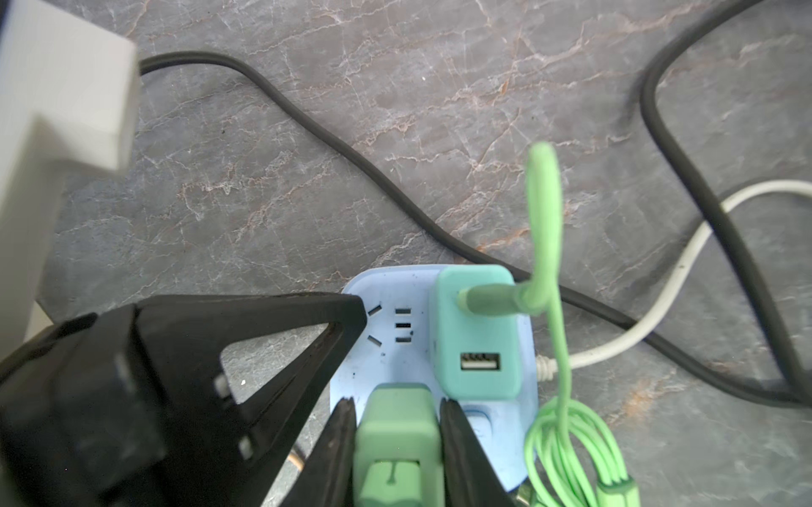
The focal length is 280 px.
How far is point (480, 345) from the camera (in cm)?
9.0
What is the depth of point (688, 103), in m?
0.17
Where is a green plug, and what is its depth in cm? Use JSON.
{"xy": [396, 443], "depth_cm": 7.4}
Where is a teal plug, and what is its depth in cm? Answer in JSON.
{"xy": [477, 333], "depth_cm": 9.1}
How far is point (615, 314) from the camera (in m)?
0.15
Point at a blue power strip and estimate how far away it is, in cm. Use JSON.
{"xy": [386, 355], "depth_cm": 13.8}
